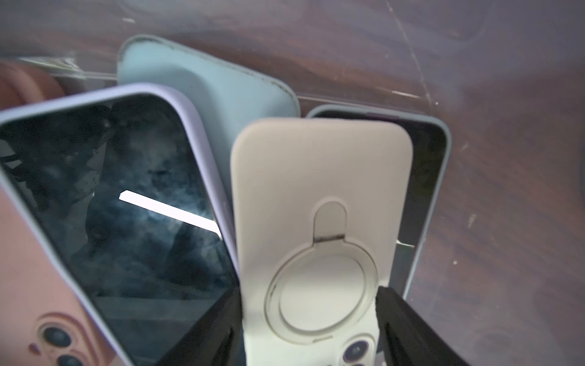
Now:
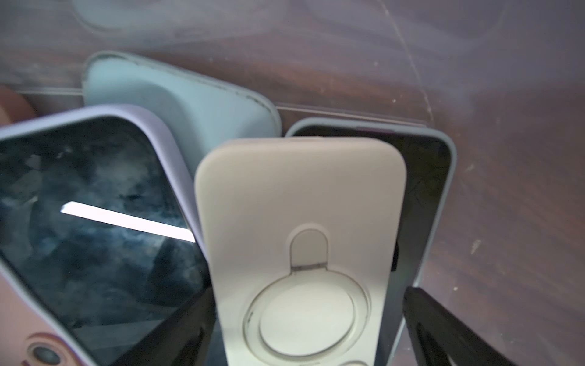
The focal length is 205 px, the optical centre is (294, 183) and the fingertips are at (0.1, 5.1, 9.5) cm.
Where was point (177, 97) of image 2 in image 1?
[206, 81]
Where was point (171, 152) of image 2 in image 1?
[198, 132]
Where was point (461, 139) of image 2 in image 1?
[455, 125]
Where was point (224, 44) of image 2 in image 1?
[252, 36]
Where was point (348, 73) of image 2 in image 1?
[358, 65]
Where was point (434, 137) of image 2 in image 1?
[432, 123]
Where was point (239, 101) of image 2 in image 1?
[264, 87]
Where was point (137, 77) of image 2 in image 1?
[170, 61]
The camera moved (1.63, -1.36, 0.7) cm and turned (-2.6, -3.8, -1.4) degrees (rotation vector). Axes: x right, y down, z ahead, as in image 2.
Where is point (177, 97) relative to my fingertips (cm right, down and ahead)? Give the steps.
Match in image 1: (206, 81)
Lens distortion: small
With the camera's turn undone = (206, 81) rotated by (2.6, 3.8, 1.4) degrees = (222, 70)
Shift in x = 222 - 177 = 45 px
Pixels from centre = 222 - 294 = -72 px
Depth = (focal length × move right - pixels from centre × move ahead) / shift = (205 × 1.63 - (-72) × 0.7) / 45 = (334.15 - (-50.4)) / 45 = 384.55 / 45 = 8.5 cm
Right of the camera ≈ -4.9 cm
Down from the camera ≈ -3.3 cm
From the fingertips = (right, down, depth) - fingertips = (-4.9, -3.3, 8.5) - (0.1, 5.1, 9.5) = (-5.0, -8.4, -1.0) cm
Between the fingers? no
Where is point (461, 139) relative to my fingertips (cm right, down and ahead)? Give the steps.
Match in image 1: (455, 125)
Lens distortion: small
With the camera's turn undone = (455, 125) rotated by (2.6, 3.8, 1.4) degrees = (482, 116)
Shift in y = 116 - 139 = -23 px
Pixels from centre = 116 - 183 = -67 px
Depth = (focal length × move down - pixels from centre × move ahead) / shift = (205 × (-1.36) - (-67) × 0.7) / (-23) = (-278.8 - (-46.9)) / (-23) = -231.9 / (-23) = 10.1 cm
Right of the camera ≈ 8.2 cm
Down from the camera ≈ -2.0 cm
From the fingertips = (right, down, depth) - fingertips = (8.2, -2.0, 10.1) - (0.1, 5.1, 9.5) = (8.1, -7.1, 0.6) cm
Between the fingers? no
